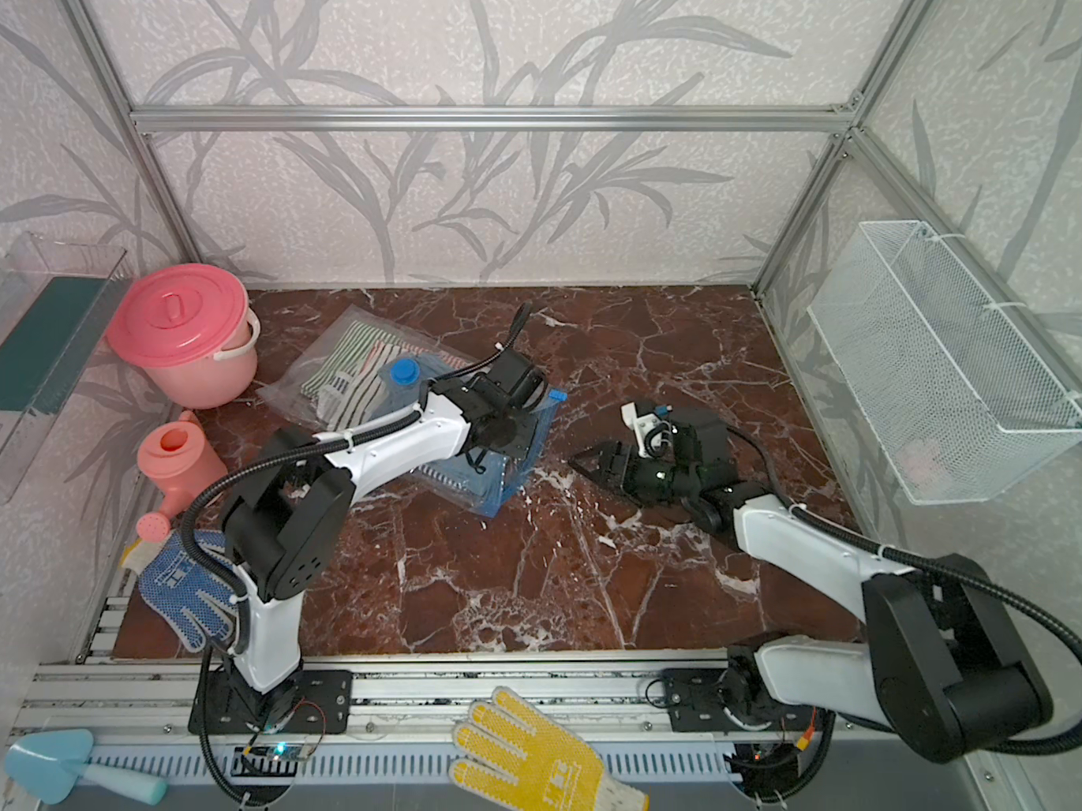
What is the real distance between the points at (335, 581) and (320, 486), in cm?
44.1
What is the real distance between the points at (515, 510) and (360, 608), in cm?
27.3
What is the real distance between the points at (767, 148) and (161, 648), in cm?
124.7
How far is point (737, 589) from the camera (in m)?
0.846
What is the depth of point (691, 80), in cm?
93.8
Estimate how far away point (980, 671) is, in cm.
42.8
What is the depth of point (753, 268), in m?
1.237
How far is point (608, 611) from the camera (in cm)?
82.3
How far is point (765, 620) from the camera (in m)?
0.818
